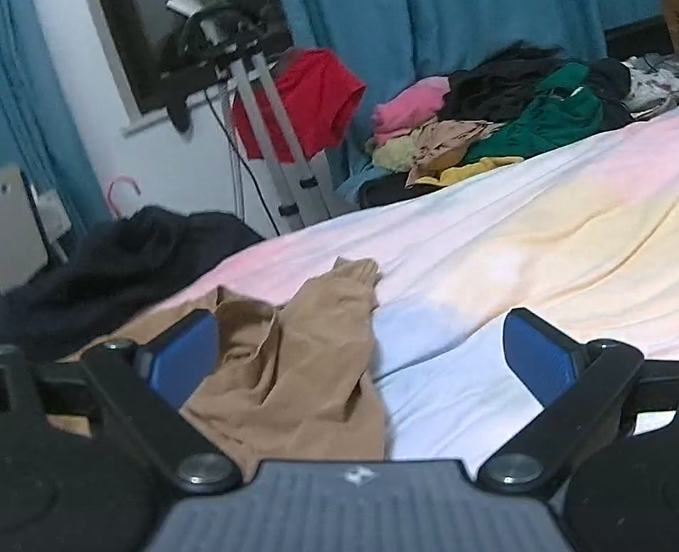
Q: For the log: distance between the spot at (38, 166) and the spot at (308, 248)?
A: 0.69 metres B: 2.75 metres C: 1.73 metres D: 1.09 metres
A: C: 1.73 metres
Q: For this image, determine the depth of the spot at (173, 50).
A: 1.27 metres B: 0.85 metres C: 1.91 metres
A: C: 1.91 metres
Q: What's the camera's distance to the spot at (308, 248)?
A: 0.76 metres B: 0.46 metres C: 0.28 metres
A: A: 0.76 metres
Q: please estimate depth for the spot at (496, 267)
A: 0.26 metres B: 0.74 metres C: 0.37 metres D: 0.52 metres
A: D: 0.52 metres
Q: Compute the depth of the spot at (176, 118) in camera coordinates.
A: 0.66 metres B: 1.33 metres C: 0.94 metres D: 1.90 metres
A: D: 1.90 metres
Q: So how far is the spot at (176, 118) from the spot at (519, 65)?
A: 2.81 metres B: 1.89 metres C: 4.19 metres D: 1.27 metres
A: D: 1.27 metres
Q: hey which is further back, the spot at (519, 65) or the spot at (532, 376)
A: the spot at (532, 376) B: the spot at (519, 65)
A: B: the spot at (519, 65)
